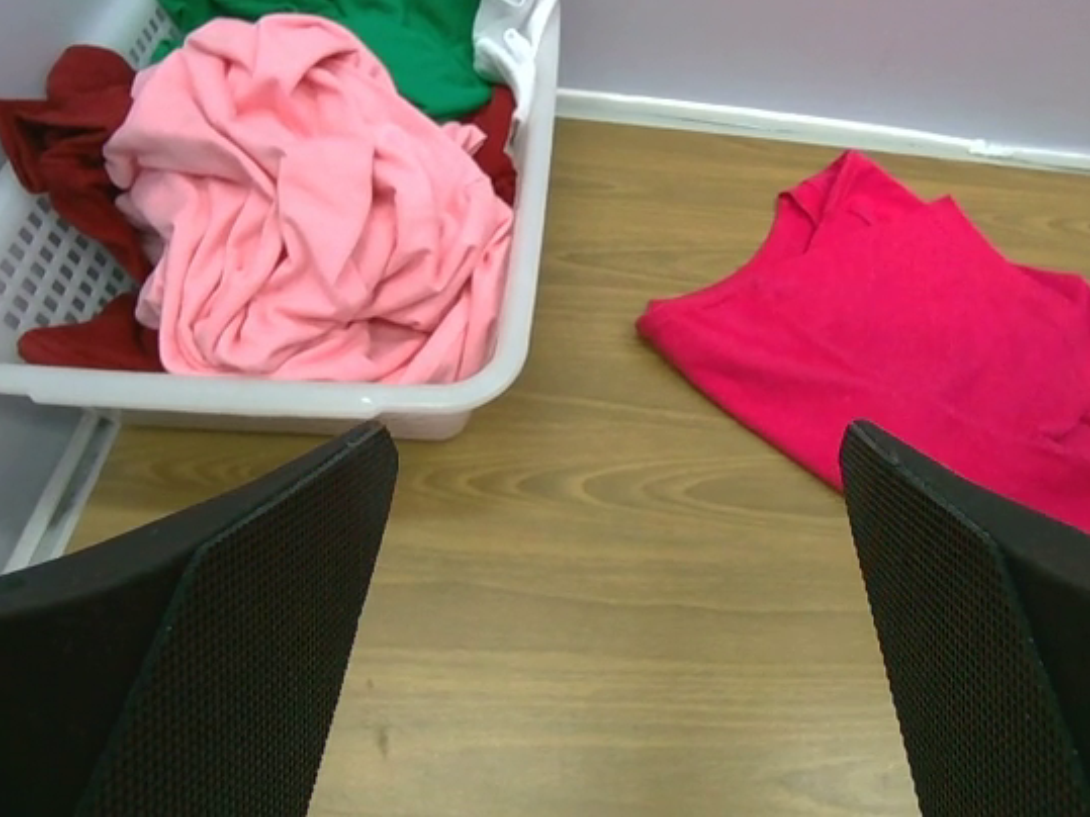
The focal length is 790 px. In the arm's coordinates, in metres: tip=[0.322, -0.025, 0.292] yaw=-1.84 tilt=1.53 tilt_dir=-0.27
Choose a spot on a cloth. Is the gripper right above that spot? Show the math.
Cloth: at (332, 231)
Where the gripper would land: (561, 742)
Offset right in the image ≈ -0.121 m
Offset up in the image ≈ 0.184 m
Image right, in the arm's axes = (cos(yaw), sin(yaw)) = (cos(-1.84), sin(-1.84)) = (-0.266, -0.964)
Image up, in the arm's axes = (-sin(yaw), cos(yaw)) = (0.964, -0.266)
Move = offset right * image right + offset up * image up = -0.121 * (-0.266, -0.964) + 0.184 * (0.964, -0.266) = (0.210, 0.068) m
Target = tip + move = (0.322, -0.025) + (0.210, 0.068) = (0.532, 0.043) m
Length of the move = sqrt(0.210^2 + 0.068^2) = 0.221 m
Lined up (within 0.02 m)? 0.221 >= 0.02, so no
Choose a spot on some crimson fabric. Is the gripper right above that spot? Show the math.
Crimson fabric: at (876, 310)
Where the gripper would land: (561, 742)
Offset right in the image ≈ 0.192 m
Offset up in the image ≈ 0.263 m
Image right, in the arm's axes = (cos(yaw), sin(yaw)) = (cos(-1.84), sin(-1.84)) = (-0.266, -0.964)
Image up, in the arm's axes = (-sin(yaw), cos(yaw)) = (0.964, -0.266)
Move = offset right * image right + offset up * image up = 0.192 * (-0.266, -0.964) + 0.263 * (0.964, -0.266) = (0.202, -0.255) m
Target = tip + move = (0.322, -0.025) + (0.202, -0.255) = (0.524, -0.280) m
Length of the move = sqrt(0.202^2 + (-0.255)^2) = 0.325 m
Lined up (within 0.02 m)? 0.325 >= 0.02, so no
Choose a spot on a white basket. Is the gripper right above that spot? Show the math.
White basket: at (55, 276)
Where the gripper would land: (561, 742)
Offset right in the image ≈ -0.274 m
Offset up in the image ≈ 0.195 m
Image right, in the arm's axes = (cos(yaw), sin(yaw)) = (cos(-1.84), sin(-1.84)) = (-0.266, -0.964)
Image up, in the arm's axes = (-sin(yaw), cos(yaw)) = (0.964, -0.266)
Move = offset right * image right + offset up * image up = -0.274 * (-0.266, -0.964) + 0.195 * (0.964, -0.266) = (0.261, 0.212) m
Target = tip + move = (0.322, -0.025) + (0.261, 0.212) = (0.583, 0.187) m
Length of the move = sqrt(0.261^2 + 0.212^2) = 0.336 m
Lined up (within 0.02 m)? 0.336 >= 0.02, so no
